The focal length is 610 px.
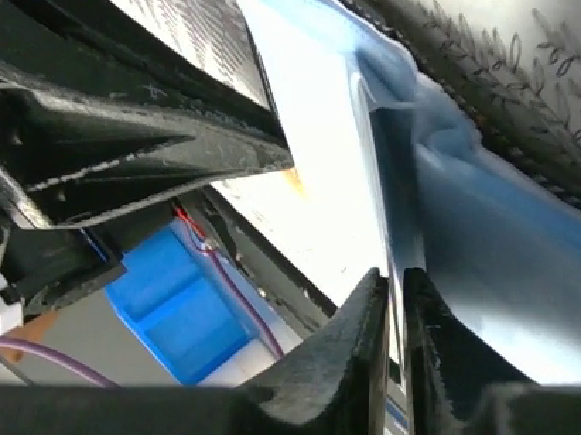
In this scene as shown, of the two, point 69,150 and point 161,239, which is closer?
point 69,150

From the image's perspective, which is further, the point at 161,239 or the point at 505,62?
the point at 161,239

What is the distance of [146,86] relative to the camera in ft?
0.583

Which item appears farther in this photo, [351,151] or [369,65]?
[351,151]

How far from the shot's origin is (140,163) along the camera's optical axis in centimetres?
20.5

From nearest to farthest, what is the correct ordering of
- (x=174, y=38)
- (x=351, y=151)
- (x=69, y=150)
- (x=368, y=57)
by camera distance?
1. (x=368, y=57)
2. (x=351, y=151)
3. (x=69, y=150)
4. (x=174, y=38)

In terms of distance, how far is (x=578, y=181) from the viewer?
0.102 m

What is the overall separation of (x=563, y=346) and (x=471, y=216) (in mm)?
33

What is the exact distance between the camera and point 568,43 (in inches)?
3.33

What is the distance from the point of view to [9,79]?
0.155 meters

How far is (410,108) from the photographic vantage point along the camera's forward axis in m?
0.115

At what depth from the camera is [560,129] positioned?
9.8cm

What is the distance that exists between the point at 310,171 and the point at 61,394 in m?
0.160

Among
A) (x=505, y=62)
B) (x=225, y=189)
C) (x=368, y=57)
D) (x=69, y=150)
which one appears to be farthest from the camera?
(x=225, y=189)

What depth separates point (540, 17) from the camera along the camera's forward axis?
0.086 metres

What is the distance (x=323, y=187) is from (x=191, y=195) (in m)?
0.297

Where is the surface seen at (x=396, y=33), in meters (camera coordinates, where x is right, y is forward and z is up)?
(0.021, 0.118, 0.036)

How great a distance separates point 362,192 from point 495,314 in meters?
0.060

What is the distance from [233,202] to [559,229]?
0.300 m

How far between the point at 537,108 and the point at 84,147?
14.0 cm

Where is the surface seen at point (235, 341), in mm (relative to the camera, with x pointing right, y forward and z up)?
(-74, 904, -176)

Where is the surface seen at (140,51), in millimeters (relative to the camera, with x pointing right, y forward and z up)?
(-41, 181, 47)

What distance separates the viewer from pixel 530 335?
124 millimetres
